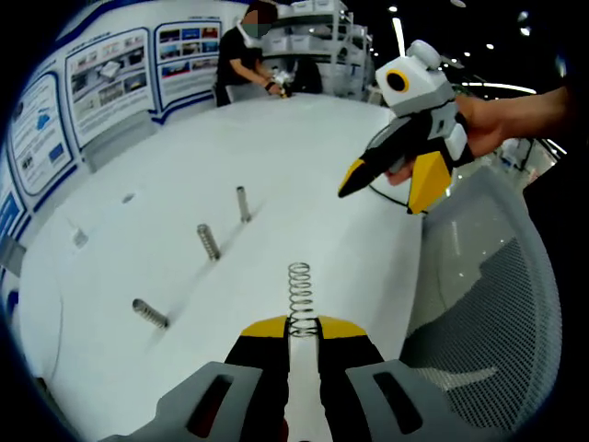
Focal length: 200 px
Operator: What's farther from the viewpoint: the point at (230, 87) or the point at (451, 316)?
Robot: the point at (230, 87)
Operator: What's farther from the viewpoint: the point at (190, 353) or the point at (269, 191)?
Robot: the point at (269, 191)
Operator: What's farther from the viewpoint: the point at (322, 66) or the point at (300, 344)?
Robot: the point at (322, 66)
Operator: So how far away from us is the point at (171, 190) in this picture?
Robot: about 355 millimetres
